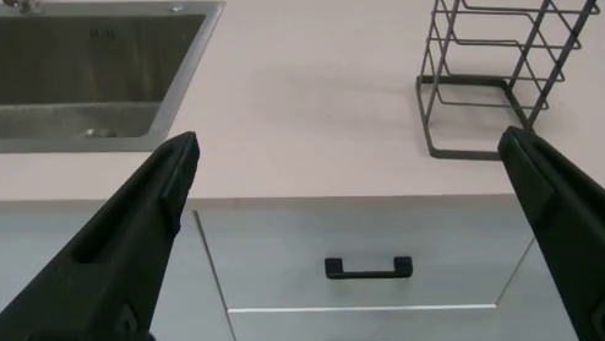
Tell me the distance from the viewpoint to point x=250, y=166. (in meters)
Point x=250, y=166 lies at roughly 0.404 meters from the camera.

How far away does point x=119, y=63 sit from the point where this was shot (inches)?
Relative to the camera, point x=119, y=63 sits at a depth of 29.2 inches.

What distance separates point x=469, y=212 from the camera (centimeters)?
The z-distance from the camera to point x=469, y=212 is 39.9 centimeters.

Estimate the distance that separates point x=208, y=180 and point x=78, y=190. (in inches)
In the real scene, point x=208, y=180 and point x=78, y=190 are separated by 4.8 inches, point to point.

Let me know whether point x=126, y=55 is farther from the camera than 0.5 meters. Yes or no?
yes

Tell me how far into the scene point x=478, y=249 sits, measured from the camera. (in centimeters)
From where the picture was taken, point x=478, y=249 is about 44.5 centimeters away.

